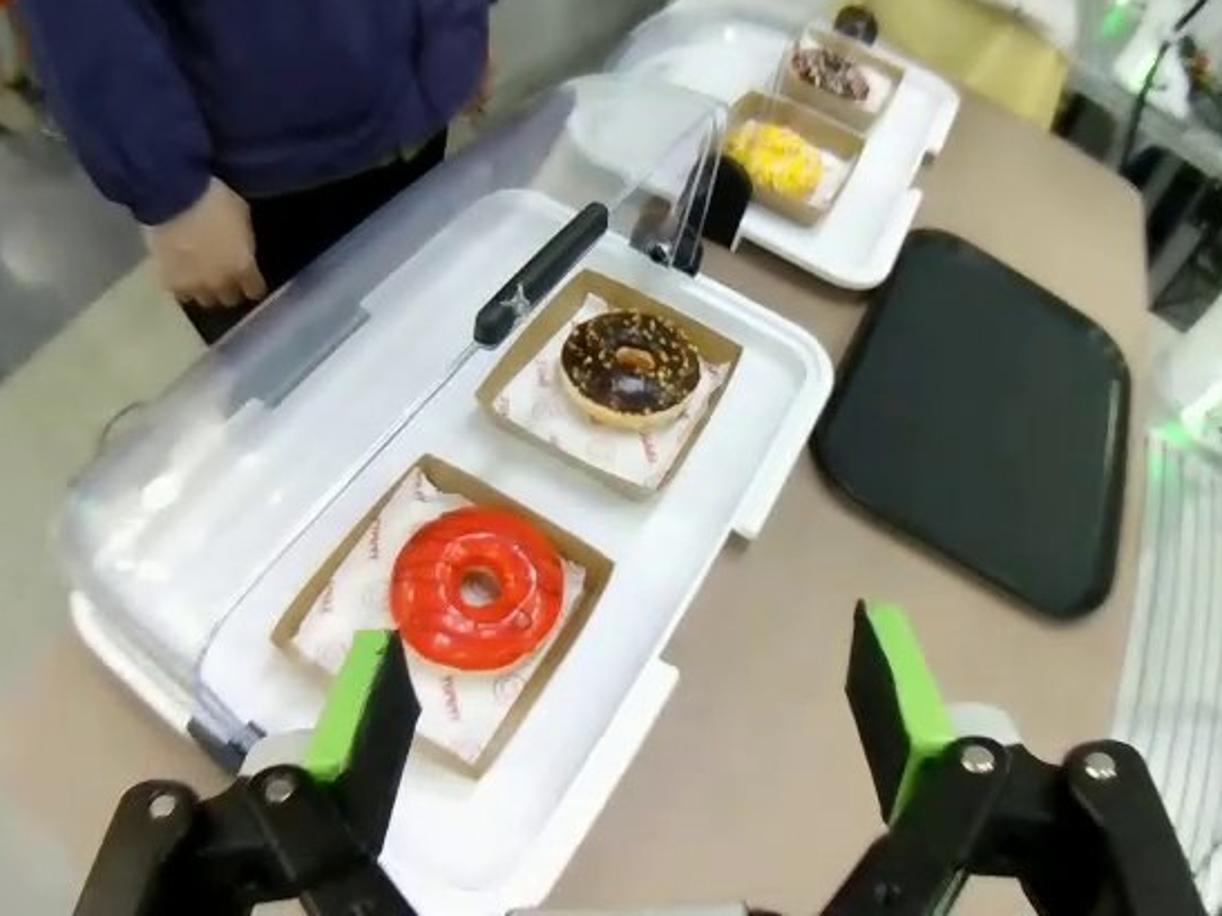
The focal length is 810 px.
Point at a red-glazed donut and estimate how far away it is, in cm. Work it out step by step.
Location: (485, 546)
Edge pixels: (392, 589), (561, 589)
Apparent size = 561 − 392 = 169 px
Real size ≈ 9.0 cm
Distance from the camera = focal length × real size ÷ apparent size = 810 × 9.0 ÷ 169 = 43.1 cm
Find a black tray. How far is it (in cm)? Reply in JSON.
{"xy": [972, 430], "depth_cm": 57.9}
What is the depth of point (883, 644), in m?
0.118
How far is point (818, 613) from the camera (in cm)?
47.3
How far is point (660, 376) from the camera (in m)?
0.531
